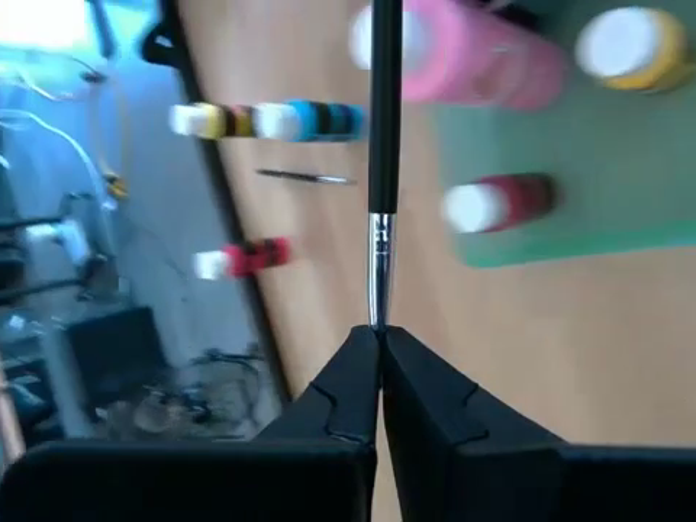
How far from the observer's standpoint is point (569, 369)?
34.0 centimetres

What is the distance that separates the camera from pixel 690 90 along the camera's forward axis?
0.267 meters

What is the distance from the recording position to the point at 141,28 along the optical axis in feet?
7.572

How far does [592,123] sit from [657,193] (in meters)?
0.058

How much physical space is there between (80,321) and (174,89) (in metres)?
1.387

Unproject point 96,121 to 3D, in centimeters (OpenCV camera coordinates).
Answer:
(-155.5, -86.4, 283.4)

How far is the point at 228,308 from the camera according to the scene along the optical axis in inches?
86.89

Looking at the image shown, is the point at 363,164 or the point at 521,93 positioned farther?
the point at 363,164

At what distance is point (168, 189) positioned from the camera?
2.396 metres

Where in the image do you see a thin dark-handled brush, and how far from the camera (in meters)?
(380, 131), 0.097 meters

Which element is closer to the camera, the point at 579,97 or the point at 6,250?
the point at 579,97

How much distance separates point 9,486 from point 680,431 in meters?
0.365

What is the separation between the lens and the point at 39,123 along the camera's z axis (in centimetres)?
355.2

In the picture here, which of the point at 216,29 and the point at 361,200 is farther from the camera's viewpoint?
the point at 216,29

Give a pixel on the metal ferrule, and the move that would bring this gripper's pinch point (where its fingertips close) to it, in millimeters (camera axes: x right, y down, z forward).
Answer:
(376, 296), offset (0, -13, -8)

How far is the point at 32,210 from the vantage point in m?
4.098

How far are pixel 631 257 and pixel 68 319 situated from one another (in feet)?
9.466

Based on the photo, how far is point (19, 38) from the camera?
3.361 meters

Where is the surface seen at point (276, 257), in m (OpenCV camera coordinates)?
(-0.080, -0.004, 0.517)
